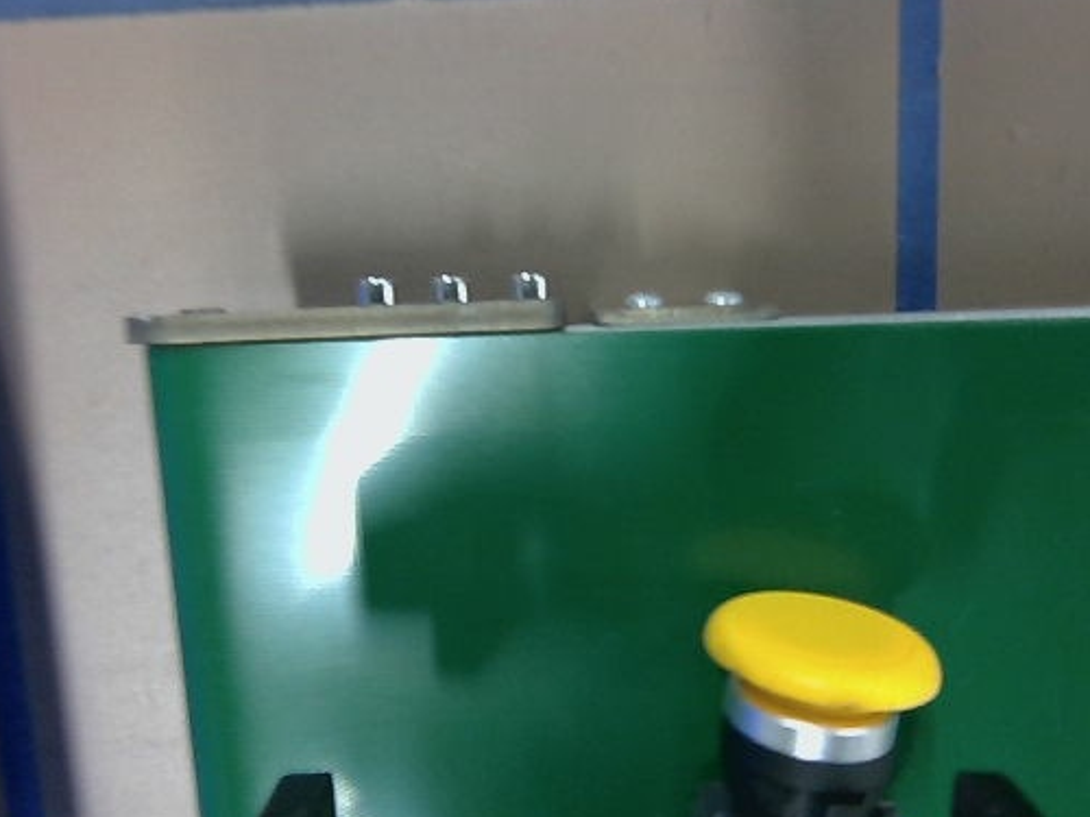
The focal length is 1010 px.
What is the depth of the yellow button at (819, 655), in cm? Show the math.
True size ~ 4.4 cm
Endpoints: (708, 626), (937, 687)
Apparent size = sqrt((937 - 708)**2 + (687 - 626)**2) = 237 px
Depth = focal length * true size / apparent size = 1010 * 4.4 / 237 = 18.8 cm
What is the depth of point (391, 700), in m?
0.20
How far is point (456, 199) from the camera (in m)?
0.25
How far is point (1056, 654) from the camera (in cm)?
19.5
